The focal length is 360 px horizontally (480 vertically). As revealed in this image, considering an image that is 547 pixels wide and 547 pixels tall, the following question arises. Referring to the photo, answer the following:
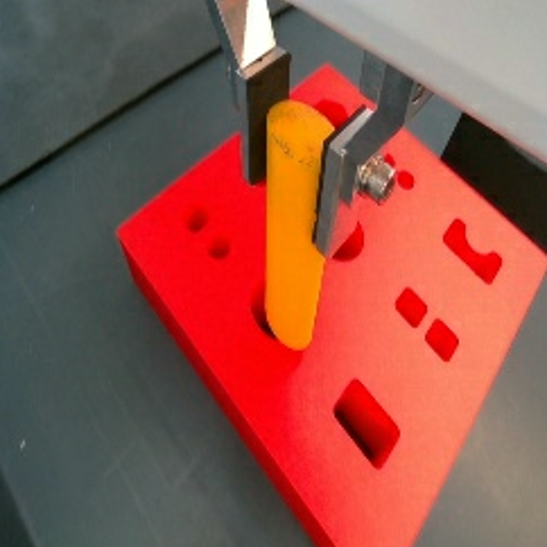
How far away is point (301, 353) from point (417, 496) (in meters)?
0.086

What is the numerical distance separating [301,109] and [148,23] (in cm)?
29.7

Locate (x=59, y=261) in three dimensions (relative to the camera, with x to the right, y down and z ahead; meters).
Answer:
(-0.174, -0.008, 0.287)

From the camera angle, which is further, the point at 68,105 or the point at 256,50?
the point at 68,105

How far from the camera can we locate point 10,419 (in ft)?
0.775

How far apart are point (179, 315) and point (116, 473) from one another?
0.291 feet

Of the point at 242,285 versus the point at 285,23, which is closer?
the point at 242,285

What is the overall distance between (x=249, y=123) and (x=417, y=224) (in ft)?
0.575

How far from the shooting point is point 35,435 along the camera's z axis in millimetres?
233

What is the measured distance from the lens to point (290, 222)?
5.87 inches

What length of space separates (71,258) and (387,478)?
264 mm

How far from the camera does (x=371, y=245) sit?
0.842 feet

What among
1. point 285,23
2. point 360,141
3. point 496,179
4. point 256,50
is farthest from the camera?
point 285,23

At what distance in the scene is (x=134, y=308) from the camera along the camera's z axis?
27.6 centimetres

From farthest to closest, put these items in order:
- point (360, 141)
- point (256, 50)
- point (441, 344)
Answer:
point (441, 344)
point (256, 50)
point (360, 141)

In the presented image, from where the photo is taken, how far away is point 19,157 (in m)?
0.309

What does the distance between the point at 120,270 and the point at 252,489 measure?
0.165m

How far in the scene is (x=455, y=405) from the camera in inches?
8.42

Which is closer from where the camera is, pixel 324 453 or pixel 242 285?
pixel 324 453

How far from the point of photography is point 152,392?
251mm

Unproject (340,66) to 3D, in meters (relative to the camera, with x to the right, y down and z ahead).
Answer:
(0.080, -0.186, 0.420)

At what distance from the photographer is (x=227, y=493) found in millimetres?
229

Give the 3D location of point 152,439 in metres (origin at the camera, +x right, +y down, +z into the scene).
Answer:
(-0.082, 0.084, 0.239)
